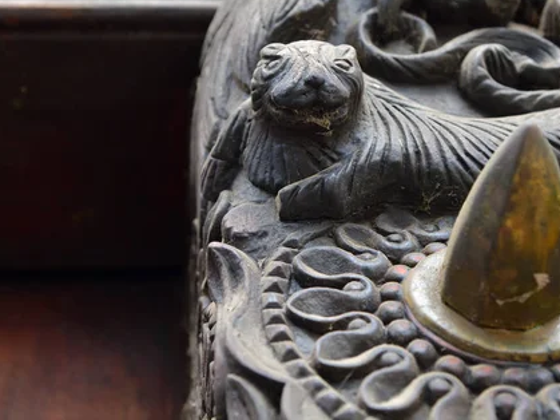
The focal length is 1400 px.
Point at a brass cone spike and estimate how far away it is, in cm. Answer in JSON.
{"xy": [509, 265], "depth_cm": 48.5}
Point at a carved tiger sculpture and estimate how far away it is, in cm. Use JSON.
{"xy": [431, 150], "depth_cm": 55.7}
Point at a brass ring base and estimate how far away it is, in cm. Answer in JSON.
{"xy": [500, 339], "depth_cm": 49.3}
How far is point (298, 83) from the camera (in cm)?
53.8
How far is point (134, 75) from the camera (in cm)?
71.7
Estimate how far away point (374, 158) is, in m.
0.549
